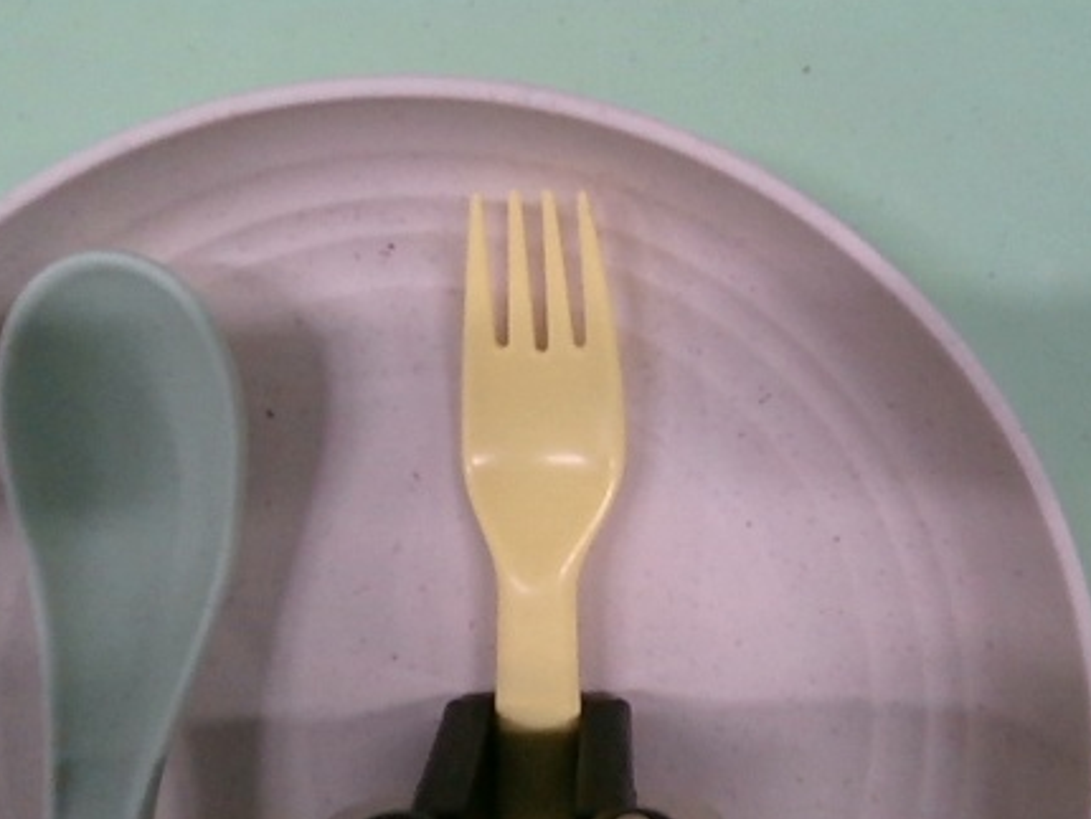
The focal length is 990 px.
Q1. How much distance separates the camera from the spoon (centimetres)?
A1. 14.8

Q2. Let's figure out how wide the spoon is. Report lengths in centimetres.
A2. 3.0

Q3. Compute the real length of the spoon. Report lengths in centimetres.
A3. 8.0

